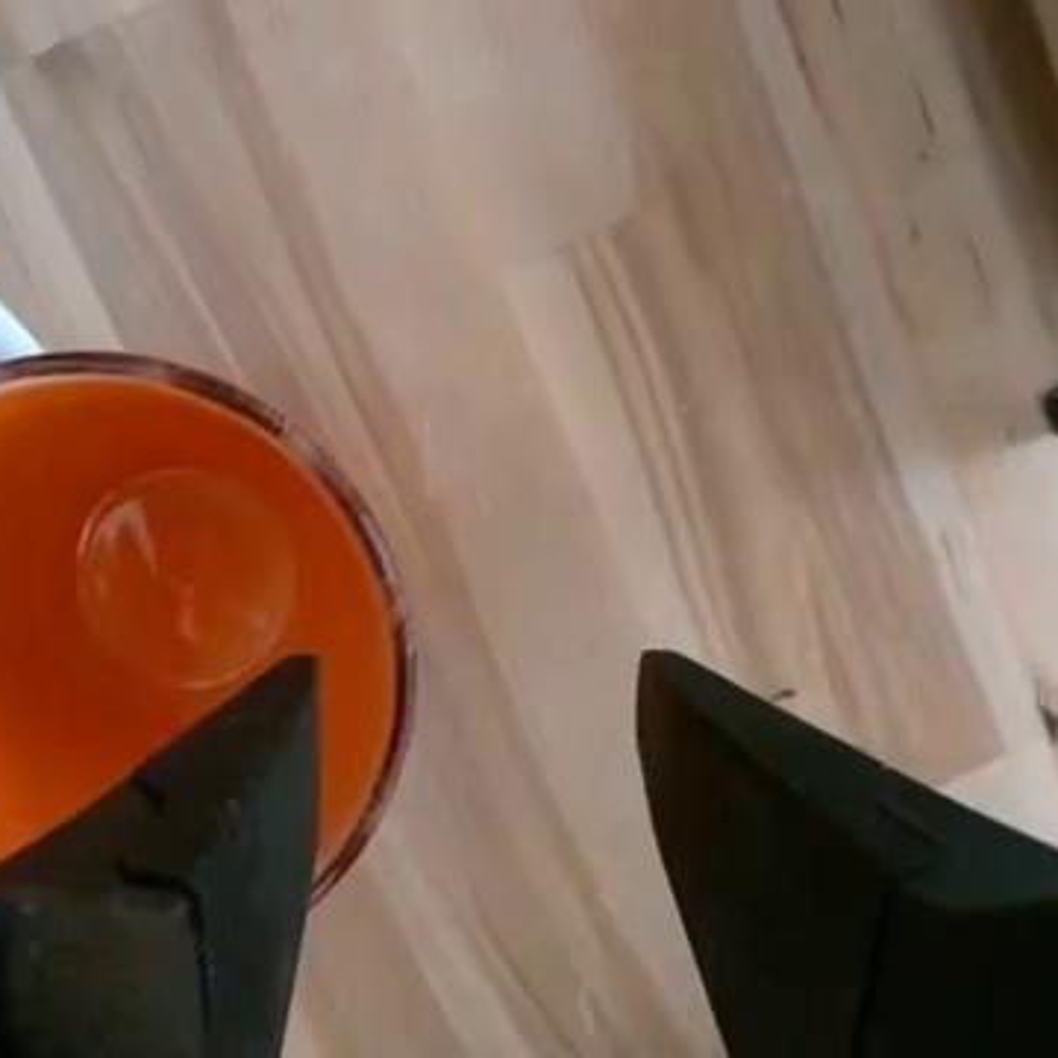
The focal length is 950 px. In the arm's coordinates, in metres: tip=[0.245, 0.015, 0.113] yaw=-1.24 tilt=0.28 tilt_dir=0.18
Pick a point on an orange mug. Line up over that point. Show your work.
Orange mug: at (83, 539)
Going straight down, the gripper lands at: (419, 565)
Gap right in the picture ≈ -0.076 m
Gap up in the picture ≈ 0.008 m
Picture right, in the arm's axes = (cos(yaw), sin(yaw)) = (cos(-1.24), sin(-1.24)) = (0.325, -0.946)
Picture up, in the arm's axes = (-sin(yaw), cos(yaw)) = (0.946, 0.325)
Move = gap right × picture right + gap up × picture up = -0.076 × (0.325, -0.946) + 0.008 × (0.946, 0.325) = (-0.017, 0.074) m
Goal = tip + move = (0.245, 0.015) + (-0.017, 0.074) = (0.228, 0.089) m
Distance to move = √((-0.017)² + 0.074²) = 0.076 m
Lined up already (within 0.02 m)? 0.076 ≥ 0.02, so no
